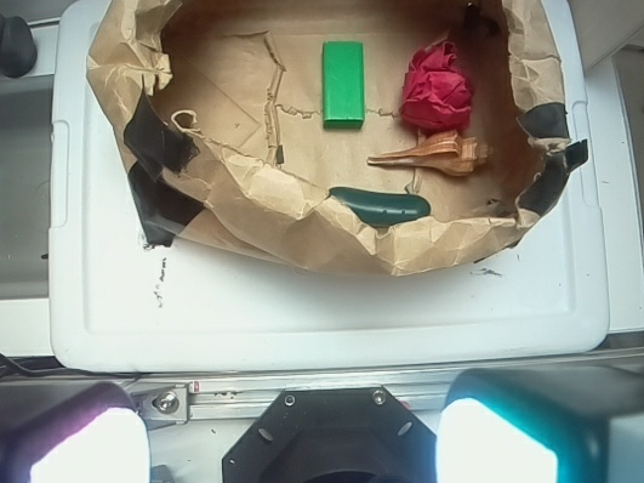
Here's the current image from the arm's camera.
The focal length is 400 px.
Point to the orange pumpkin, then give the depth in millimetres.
Not in view

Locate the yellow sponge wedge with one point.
Not found

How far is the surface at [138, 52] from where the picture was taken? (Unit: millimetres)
208 mm

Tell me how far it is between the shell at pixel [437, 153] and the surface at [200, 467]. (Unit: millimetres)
274 mm

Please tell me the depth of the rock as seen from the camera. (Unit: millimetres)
Not visible

